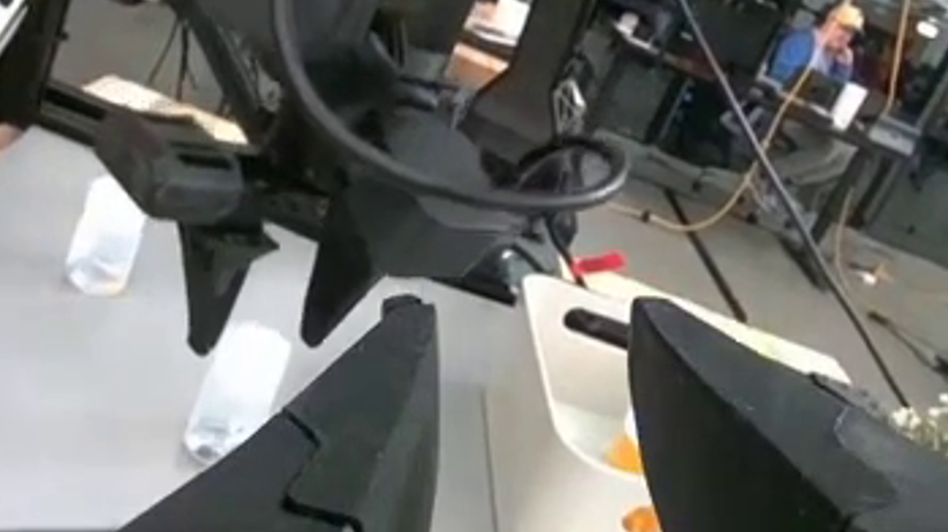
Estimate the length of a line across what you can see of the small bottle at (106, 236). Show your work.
True size ≈ 3.5 cm
Edges: (76, 227), (138, 247)
Size in the image = √((138 - 76)² + (247 - 227)²) = 65 px
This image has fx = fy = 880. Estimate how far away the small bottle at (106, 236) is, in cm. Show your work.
Depth = focal length × true size / size in the image = 880 × 3.5 / 65 = 47.4 cm
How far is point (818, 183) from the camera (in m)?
4.534
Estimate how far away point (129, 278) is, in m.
0.518
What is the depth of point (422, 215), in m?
0.319
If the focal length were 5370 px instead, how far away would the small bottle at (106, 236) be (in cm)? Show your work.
Depth = focal length × true size / size in the image = 5370 × 3.5 / 65 = 289.2 cm
